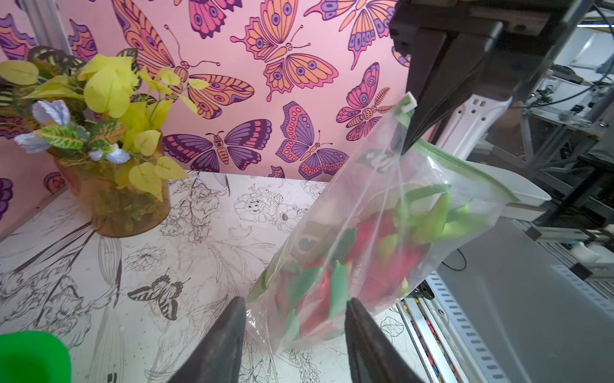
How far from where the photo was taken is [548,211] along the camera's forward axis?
72.9 centimetres

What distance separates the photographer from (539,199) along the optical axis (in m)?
0.645

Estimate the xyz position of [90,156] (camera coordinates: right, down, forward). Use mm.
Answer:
(-275, -39, 287)

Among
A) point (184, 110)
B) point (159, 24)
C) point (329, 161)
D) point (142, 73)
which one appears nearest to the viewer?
point (142, 73)

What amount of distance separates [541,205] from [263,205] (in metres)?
0.841

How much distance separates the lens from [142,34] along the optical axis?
0.484 meters

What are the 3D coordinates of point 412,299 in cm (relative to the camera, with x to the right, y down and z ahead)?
(22.1, 20.1, 41.1)

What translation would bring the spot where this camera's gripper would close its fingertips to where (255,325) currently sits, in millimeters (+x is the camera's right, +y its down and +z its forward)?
(-60, 137, 218)

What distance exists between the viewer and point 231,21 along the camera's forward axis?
48.6 centimetres

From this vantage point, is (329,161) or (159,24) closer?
(159,24)

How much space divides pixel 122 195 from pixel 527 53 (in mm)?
527

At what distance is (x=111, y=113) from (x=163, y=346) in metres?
0.335

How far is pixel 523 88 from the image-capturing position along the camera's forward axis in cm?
16.6

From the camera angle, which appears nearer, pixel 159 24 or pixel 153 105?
pixel 153 105

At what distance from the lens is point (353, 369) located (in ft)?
0.277

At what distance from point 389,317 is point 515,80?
0.363 meters

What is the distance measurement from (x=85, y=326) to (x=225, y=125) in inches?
18.75

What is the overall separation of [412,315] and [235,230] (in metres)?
0.379

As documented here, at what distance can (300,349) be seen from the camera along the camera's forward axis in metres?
0.319

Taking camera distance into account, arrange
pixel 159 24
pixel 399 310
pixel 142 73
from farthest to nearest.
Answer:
pixel 159 24 > pixel 399 310 > pixel 142 73

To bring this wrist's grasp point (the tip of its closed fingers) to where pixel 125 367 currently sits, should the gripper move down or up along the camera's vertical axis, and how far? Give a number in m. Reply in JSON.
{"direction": "down", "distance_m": 0.164}

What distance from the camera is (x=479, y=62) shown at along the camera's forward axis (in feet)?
0.464

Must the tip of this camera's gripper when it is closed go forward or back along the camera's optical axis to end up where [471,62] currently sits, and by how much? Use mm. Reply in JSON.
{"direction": "forward", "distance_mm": 46}

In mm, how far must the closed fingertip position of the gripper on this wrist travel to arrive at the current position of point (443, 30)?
193

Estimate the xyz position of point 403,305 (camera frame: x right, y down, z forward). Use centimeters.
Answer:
(19.8, 20.6, 39.9)

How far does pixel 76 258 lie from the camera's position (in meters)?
0.374

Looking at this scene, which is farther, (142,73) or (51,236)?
(51,236)
